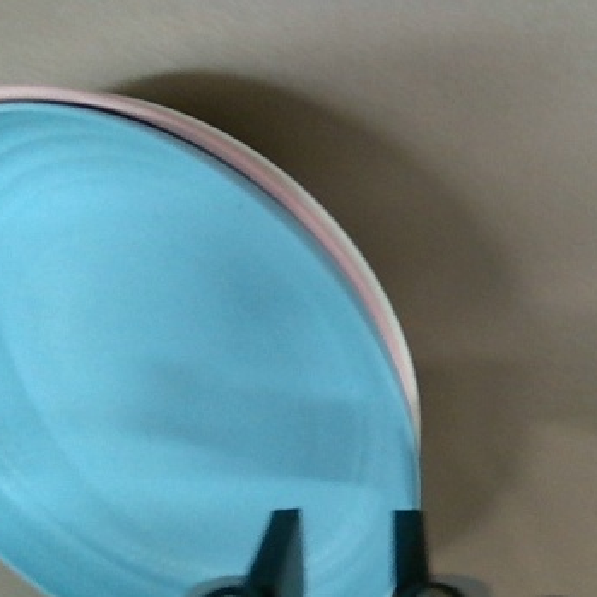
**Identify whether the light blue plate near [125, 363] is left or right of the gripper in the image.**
left

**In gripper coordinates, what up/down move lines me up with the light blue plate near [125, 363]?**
Up by 3.1 cm

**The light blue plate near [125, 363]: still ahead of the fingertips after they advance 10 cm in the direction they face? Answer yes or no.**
No

